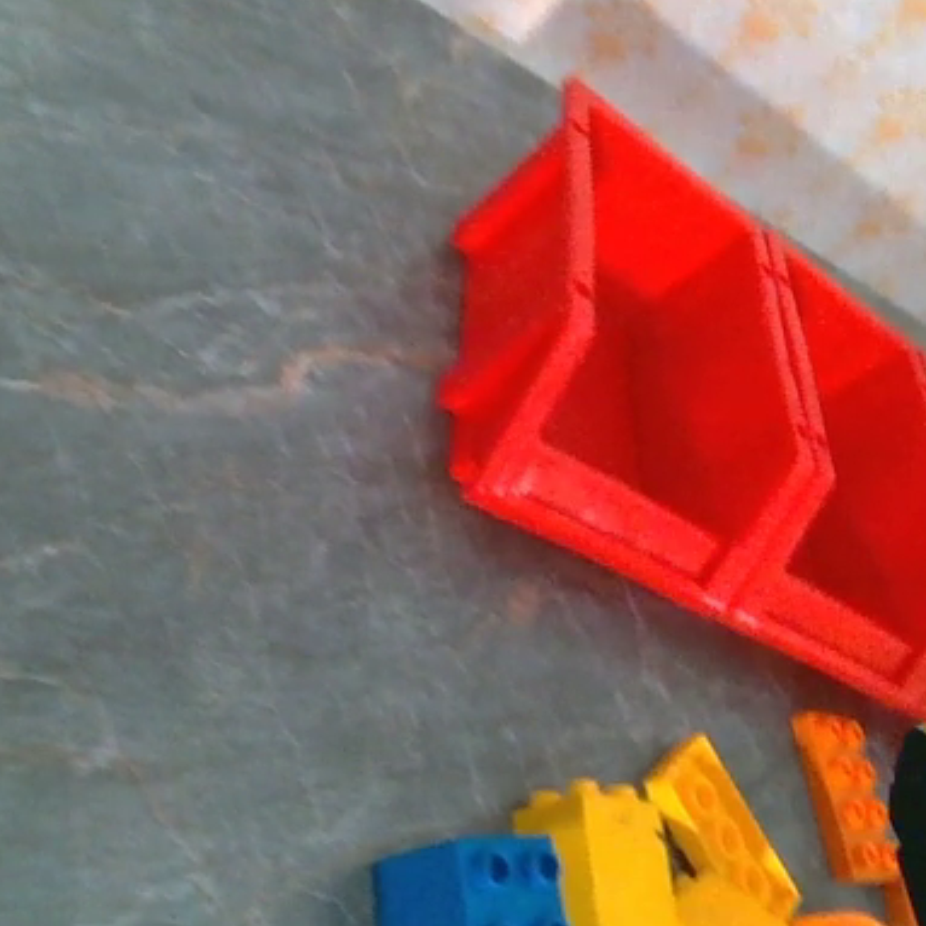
> Can you say whether moving the gripper left would take it toward the blue lego at (x=472, y=917)? Answer yes or no.
No.
> Which way must the blue lego at (x=472, y=917) move to reach the yellow lego at (x=692, y=791), left or right?
right
> compared to the blue lego at (x=472, y=917), is the yellow lego at (x=692, y=791) closer to or farther from the camera?
farther
